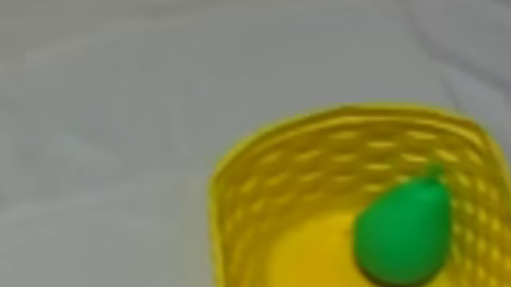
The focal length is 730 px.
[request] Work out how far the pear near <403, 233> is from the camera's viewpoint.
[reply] 44.6 cm
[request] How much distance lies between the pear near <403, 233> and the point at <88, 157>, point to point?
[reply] 26.9 cm
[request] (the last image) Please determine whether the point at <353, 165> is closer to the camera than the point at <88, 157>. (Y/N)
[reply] Y
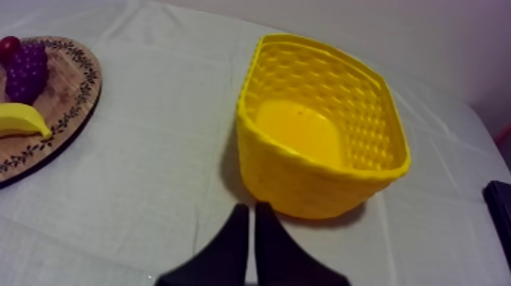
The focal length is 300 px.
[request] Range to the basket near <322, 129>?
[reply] 42.0 cm
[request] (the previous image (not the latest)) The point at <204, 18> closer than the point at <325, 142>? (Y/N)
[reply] N
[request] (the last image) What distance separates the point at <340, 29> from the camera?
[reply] 61.1 cm
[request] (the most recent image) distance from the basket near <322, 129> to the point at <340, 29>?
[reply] 31.6 cm
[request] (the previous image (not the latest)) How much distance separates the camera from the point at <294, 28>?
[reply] 64.4 cm
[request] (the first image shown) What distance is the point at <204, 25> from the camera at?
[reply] 65.8 cm
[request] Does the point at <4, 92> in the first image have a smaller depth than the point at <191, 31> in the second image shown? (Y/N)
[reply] N
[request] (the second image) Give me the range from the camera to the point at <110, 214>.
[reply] 25.2 cm
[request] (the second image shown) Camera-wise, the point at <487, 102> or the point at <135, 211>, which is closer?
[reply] the point at <135, 211>
